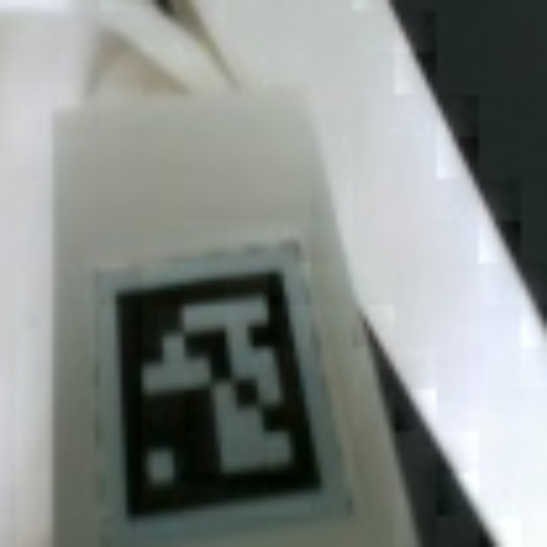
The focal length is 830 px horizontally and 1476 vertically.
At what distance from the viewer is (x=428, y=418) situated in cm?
14.7

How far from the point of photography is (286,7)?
0.121 meters

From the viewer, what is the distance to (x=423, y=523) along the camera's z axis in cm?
19.5

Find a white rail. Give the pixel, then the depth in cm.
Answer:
[386, 191], 13.3 cm

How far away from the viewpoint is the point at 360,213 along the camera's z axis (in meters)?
0.133

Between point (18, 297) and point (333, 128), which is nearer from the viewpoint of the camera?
point (333, 128)

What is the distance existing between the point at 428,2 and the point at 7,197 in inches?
3.17

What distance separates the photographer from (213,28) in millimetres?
119

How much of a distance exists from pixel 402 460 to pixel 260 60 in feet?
0.281

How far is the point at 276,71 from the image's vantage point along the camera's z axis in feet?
0.398

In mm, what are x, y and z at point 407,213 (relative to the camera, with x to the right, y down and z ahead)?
(21, -5, 135)

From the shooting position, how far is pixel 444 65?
16.5 centimetres

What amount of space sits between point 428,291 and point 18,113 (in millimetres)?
71

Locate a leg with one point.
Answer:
(218,428)

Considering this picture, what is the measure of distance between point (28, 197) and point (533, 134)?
0.100m

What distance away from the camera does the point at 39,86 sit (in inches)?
5.50

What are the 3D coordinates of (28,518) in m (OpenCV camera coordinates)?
(-0.049, 0.028, 0.163)
